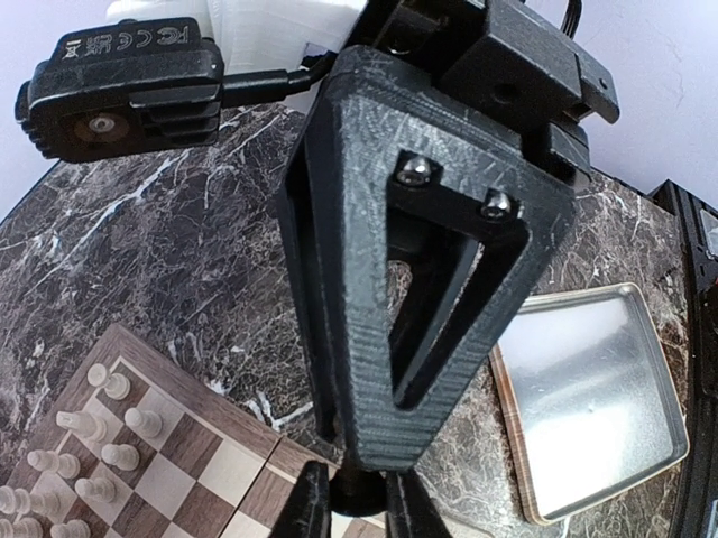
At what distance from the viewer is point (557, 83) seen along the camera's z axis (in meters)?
0.066

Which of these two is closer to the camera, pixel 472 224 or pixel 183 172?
pixel 472 224

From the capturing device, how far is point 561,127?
8.0 cm

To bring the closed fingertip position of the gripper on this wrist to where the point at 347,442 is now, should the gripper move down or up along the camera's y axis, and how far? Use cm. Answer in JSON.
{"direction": "up", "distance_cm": 1.8}

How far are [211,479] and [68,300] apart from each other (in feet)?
0.652

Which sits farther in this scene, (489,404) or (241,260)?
(241,260)

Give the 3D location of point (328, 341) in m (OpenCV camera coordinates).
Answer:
(-0.006, 0.019, 0.103)

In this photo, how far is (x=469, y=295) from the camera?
0.088 meters

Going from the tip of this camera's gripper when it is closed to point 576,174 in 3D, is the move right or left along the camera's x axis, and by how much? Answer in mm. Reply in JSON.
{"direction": "right", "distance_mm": 53}

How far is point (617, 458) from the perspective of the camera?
0.723ft

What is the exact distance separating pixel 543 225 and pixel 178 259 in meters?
0.280

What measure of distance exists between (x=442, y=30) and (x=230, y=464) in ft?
0.728

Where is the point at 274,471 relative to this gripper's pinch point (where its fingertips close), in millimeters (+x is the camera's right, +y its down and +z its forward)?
(-45, 59, 102)

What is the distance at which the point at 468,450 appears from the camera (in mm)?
229

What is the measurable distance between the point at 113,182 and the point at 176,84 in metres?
0.336

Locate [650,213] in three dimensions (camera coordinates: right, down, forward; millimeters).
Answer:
(362, -69, 362)

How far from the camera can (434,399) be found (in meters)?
0.079

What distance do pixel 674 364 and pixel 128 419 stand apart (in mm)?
435

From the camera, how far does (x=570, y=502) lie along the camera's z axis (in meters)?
0.206

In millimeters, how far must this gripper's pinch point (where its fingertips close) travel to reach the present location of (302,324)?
44

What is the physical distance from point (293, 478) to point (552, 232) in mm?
185

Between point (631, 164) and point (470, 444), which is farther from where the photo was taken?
point (631, 164)

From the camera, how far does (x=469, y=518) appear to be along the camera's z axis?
20.4 centimetres

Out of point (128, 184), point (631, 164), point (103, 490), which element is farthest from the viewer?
point (631, 164)

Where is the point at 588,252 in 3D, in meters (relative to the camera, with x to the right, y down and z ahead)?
(0.230, -0.017, 0.322)

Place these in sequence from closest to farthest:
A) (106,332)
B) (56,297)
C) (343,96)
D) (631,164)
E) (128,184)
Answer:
(343,96)
(106,332)
(56,297)
(128,184)
(631,164)

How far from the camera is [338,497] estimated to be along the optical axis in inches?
2.89
